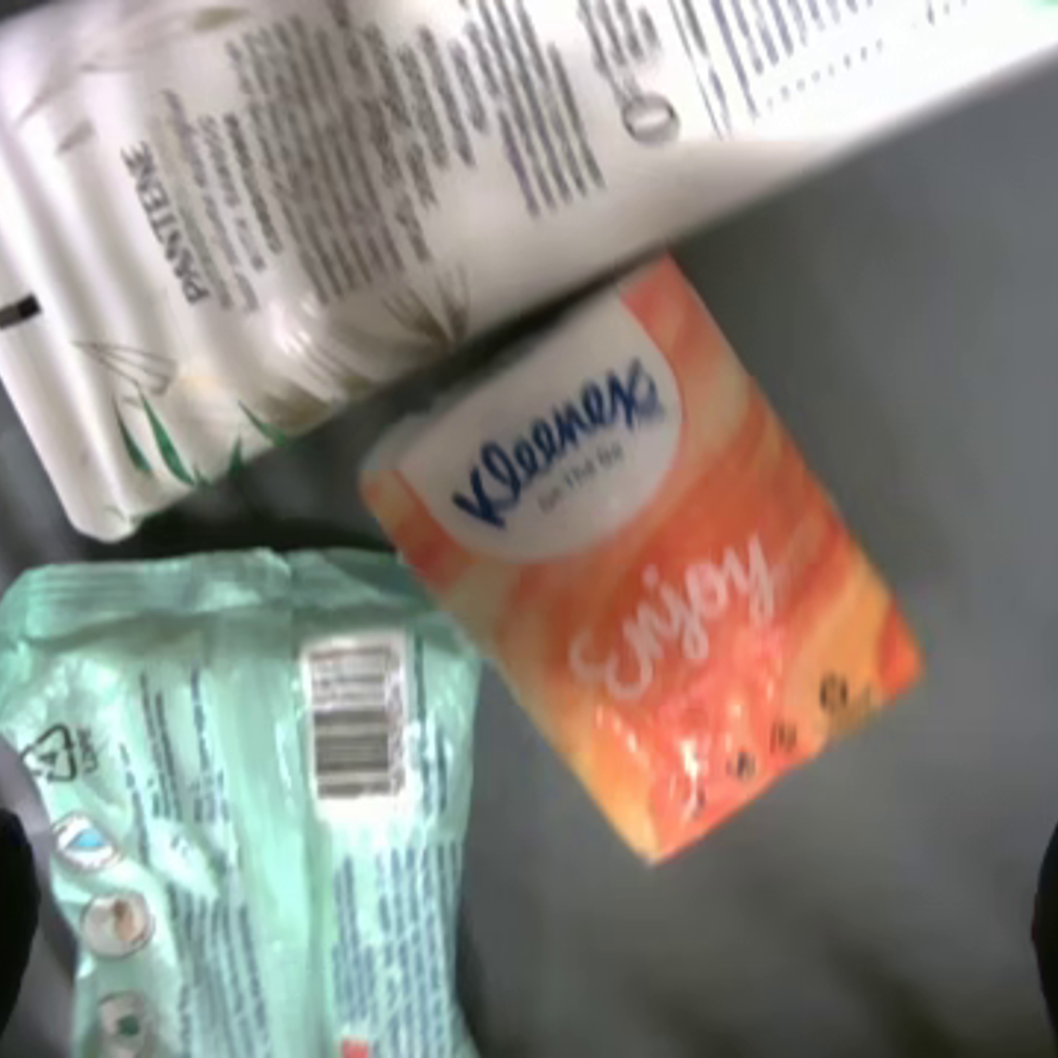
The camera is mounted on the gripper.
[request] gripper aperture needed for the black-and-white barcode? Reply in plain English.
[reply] Roughly 0.6 in.
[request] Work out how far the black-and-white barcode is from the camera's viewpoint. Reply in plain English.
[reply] Maybe 5.8 in.
